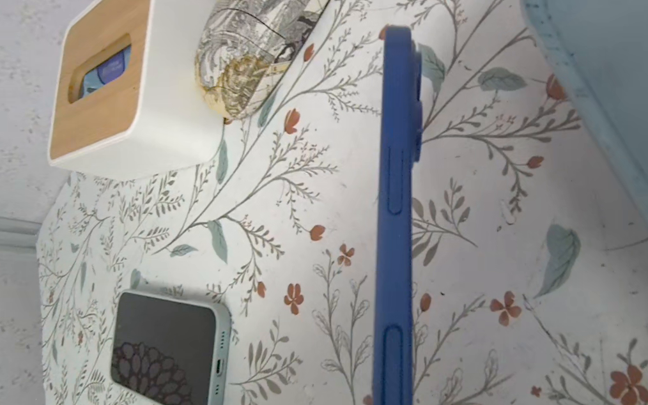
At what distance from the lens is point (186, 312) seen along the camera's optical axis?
0.322m

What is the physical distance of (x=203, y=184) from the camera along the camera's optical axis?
350 mm

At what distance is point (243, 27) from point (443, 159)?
0.498ft

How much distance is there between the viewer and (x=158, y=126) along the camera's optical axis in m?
0.308

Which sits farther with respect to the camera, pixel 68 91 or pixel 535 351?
pixel 68 91

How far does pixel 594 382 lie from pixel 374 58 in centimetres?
18.4

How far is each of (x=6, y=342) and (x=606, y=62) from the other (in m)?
0.713

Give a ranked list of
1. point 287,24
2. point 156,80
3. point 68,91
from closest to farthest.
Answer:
point 287,24
point 156,80
point 68,91

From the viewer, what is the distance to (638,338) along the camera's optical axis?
4.96 inches

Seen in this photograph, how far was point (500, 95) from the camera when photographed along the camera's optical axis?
0.592ft

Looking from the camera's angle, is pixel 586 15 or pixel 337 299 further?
pixel 337 299

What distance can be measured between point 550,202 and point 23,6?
48.4 centimetres

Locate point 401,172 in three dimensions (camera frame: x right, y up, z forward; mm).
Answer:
(17, 6, 92)

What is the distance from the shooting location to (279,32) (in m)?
0.264

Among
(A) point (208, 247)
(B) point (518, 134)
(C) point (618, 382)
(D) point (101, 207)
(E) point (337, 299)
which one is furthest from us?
(D) point (101, 207)

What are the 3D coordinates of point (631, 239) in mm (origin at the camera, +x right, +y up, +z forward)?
(106, -12, 133)

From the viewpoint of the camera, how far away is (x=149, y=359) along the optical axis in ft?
1.138

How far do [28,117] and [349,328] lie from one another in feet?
1.544

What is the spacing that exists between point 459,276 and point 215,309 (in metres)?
0.180

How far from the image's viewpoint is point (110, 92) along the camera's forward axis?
342mm

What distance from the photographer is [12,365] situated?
594 mm

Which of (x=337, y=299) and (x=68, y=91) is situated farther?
(x=68, y=91)

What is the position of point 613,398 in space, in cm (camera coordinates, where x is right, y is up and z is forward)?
(9.8, -6.3, 12.8)
